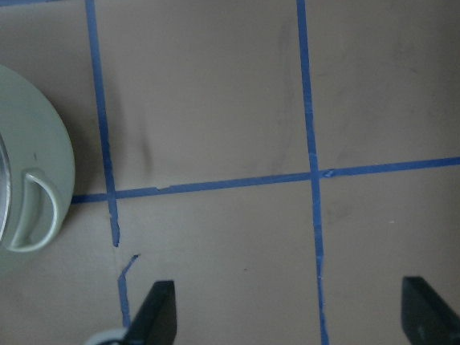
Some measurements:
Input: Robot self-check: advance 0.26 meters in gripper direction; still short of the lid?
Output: no
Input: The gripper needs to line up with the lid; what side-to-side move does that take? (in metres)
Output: left: 0.219 meters
